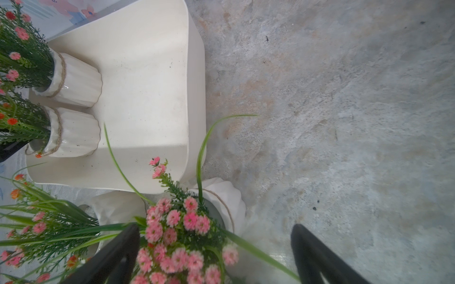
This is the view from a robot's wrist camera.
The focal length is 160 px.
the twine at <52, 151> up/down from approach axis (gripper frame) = down by 5.3 cm
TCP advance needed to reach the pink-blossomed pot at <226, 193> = 8.8 cm
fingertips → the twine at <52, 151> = 35.2 cm
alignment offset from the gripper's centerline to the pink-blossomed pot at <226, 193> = right by 0.9 cm, down by 5.4 cm
